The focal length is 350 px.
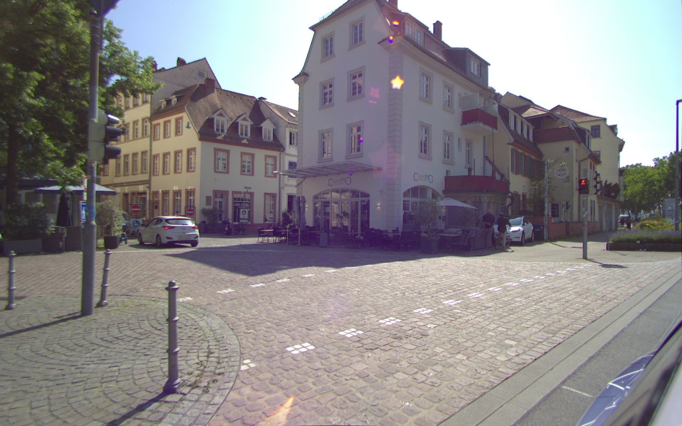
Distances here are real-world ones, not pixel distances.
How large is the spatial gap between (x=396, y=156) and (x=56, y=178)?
15.7 m

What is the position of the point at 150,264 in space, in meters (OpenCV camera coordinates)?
(-5.19, 1.49, 9.85)

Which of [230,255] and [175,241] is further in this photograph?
[175,241]

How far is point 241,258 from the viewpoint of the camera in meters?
11.1

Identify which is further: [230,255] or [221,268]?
[230,255]

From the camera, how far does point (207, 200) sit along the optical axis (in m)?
29.4

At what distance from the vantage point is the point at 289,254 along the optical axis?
12.9m

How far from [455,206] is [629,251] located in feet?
28.9

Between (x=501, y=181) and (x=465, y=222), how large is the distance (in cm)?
876

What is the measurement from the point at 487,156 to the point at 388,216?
479 inches

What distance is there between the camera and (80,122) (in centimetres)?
1192

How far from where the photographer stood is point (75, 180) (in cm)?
1453

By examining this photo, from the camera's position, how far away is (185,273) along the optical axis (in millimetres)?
8618

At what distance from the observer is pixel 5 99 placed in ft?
33.9

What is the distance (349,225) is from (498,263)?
11.3 metres

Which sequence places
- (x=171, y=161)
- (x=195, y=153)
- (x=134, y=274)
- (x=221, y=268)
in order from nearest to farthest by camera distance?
(x=134, y=274), (x=221, y=268), (x=195, y=153), (x=171, y=161)

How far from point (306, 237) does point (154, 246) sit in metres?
7.51

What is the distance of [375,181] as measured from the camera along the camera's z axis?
65.2 feet

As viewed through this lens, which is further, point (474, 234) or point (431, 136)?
point (431, 136)

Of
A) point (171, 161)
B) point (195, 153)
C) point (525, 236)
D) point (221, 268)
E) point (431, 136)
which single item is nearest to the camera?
point (221, 268)

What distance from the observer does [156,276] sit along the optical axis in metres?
8.33

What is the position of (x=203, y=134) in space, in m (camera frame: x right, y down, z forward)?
(-11.01, -5.98, 29.20)

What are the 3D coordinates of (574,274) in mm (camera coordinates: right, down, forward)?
(5959, 1573, 8832)
